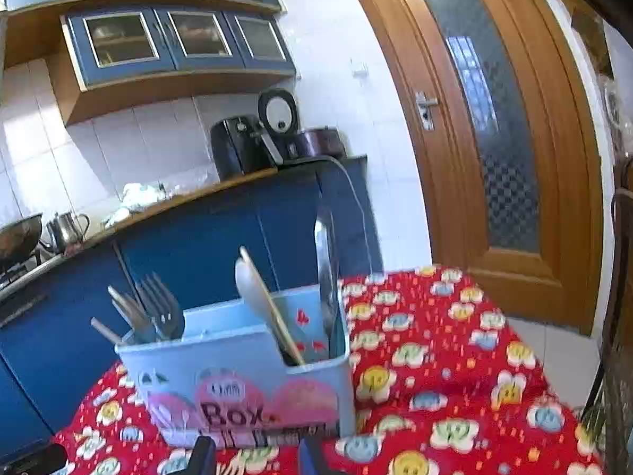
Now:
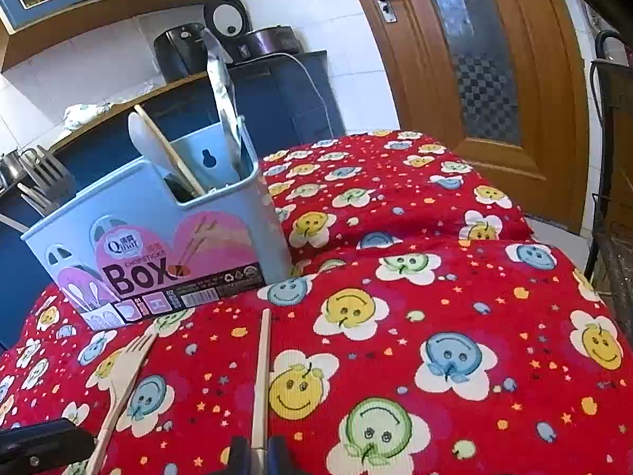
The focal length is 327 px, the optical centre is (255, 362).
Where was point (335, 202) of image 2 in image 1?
[395, 359]
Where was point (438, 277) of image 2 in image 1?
[475, 443]
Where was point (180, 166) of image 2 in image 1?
[278, 321]
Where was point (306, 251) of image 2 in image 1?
[368, 403]
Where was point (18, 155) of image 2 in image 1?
[72, 219]
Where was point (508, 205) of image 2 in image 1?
[532, 364]
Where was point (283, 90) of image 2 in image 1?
[326, 196]
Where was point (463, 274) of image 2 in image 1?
[494, 440]
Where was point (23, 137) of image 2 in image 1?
[77, 200]
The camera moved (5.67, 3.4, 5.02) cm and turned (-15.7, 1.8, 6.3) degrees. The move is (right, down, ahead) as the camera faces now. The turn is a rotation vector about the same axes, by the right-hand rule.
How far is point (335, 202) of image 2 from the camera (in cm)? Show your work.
Same point in image 1: (395, 359)
Lens distortion: too large to triangulate
Depth by eye ≈ 24.5 cm
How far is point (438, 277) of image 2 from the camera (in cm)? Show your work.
Same point in image 1: (475, 443)
Lens distortion: too large to triangulate
Depth by eye ≈ 15.5 cm
